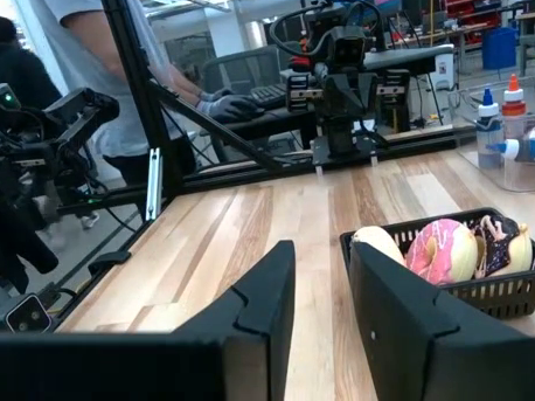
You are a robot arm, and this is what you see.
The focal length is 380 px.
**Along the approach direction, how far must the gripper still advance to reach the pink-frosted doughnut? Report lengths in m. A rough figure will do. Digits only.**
0.18

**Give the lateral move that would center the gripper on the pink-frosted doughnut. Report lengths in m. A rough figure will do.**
0.12 right

